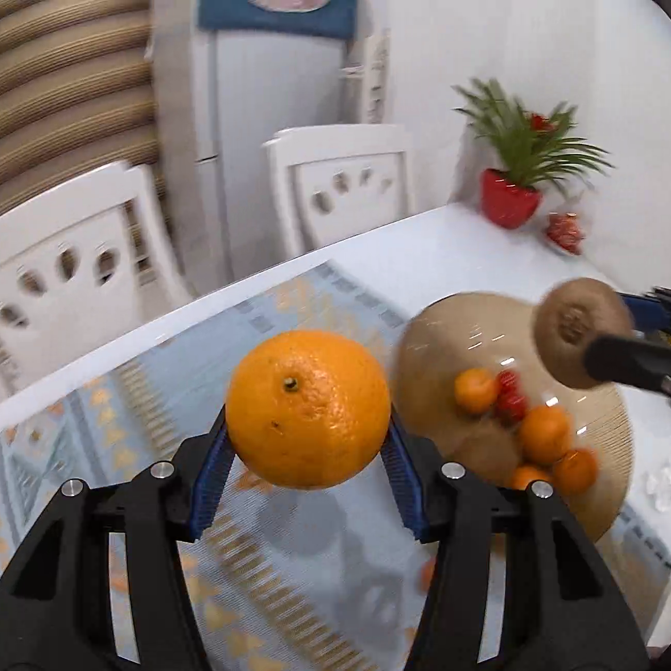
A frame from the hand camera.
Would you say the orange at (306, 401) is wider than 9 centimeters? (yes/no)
no
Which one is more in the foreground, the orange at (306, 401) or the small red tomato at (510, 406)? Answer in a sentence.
Of the small red tomato at (510, 406) and the orange at (306, 401), the one nearer the lens is the orange.
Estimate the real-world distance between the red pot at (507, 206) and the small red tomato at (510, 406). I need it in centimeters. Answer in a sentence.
The distance from the red pot at (507, 206) to the small red tomato at (510, 406) is 52.4 centimeters.
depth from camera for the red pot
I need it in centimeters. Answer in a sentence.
From where the picture was taken, the red pot is about 55.9 centimeters away.
